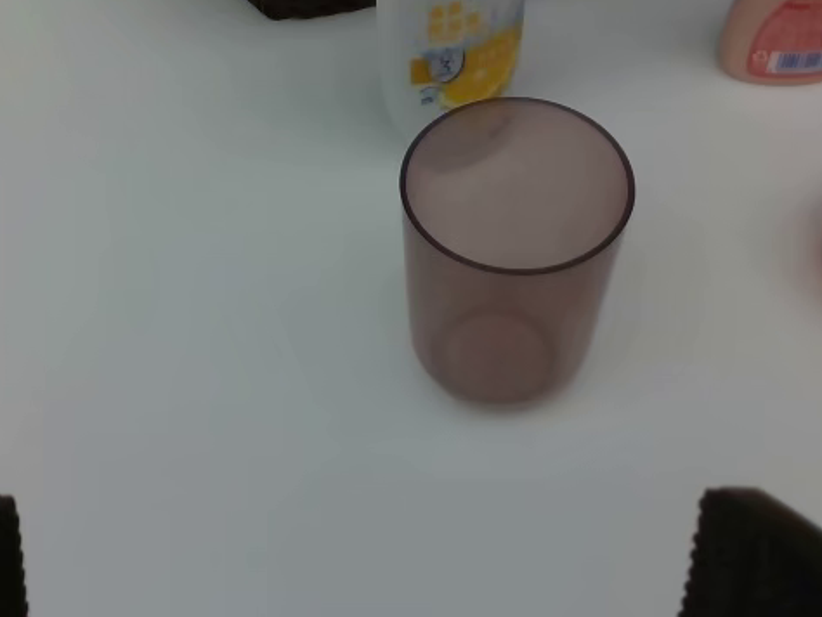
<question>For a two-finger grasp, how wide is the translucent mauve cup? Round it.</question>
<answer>7 centimeters</answer>
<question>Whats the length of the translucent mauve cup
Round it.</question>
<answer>11 centimeters</answer>
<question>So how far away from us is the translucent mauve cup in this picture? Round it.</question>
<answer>37 centimeters</answer>
